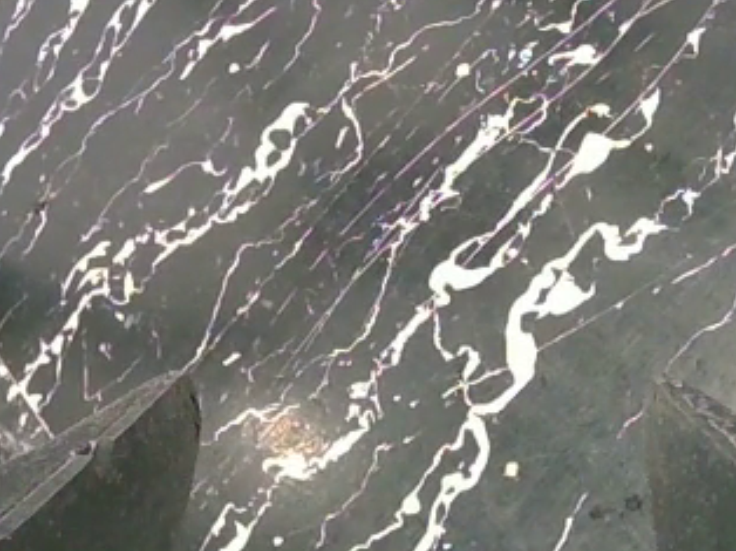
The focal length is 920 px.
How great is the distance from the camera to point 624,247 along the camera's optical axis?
0.34 m

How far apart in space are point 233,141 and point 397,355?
0.16 meters

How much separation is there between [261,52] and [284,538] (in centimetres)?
25.0

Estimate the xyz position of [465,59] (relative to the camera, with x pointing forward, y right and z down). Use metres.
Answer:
(0.416, 0.044, -0.098)

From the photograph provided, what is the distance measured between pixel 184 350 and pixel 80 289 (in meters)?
0.09

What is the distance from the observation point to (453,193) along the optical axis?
392 mm

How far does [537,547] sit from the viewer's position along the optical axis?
1.044 feet

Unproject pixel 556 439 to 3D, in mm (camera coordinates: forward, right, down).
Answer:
(329, 68, 59)

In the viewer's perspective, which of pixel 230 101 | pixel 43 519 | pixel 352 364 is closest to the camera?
pixel 43 519

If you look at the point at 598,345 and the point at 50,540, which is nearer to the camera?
the point at 50,540

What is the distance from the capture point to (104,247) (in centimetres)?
48.5

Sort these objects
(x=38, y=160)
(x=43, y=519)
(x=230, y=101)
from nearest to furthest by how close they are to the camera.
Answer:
(x=43, y=519) → (x=230, y=101) → (x=38, y=160)

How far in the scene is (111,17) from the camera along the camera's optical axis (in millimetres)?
560

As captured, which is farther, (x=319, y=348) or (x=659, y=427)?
(x=319, y=348)

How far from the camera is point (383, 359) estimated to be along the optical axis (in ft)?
1.24

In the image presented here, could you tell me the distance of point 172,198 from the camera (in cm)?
47.4

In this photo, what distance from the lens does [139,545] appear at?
0.402 ft

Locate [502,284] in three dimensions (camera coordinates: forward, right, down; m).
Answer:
(0.363, 0.054, 0.004)

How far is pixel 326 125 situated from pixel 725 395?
0.23 m

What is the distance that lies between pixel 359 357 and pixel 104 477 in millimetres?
276

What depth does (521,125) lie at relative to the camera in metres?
0.39

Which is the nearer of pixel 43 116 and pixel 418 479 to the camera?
pixel 418 479

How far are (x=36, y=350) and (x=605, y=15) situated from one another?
323mm
